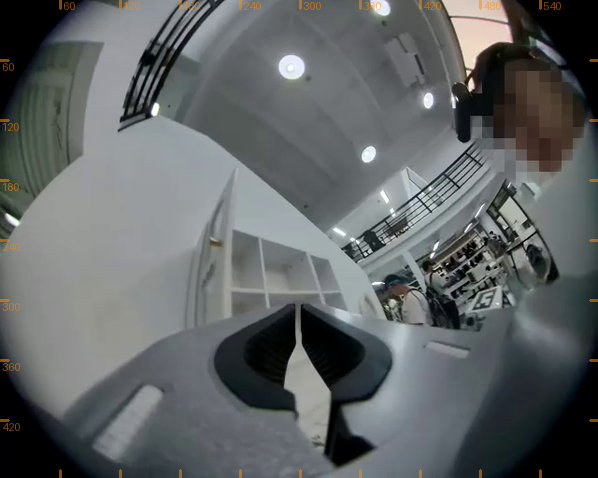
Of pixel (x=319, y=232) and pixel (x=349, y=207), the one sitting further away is pixel (x=349, y=207).
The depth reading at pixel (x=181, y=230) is 0.71 m.
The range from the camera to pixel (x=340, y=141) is 4.34 m.
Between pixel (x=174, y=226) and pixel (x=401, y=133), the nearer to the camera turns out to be pixel (x=174, y=226).
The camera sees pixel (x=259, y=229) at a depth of 1.26 m.
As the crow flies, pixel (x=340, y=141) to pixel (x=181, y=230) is 5.40 m.
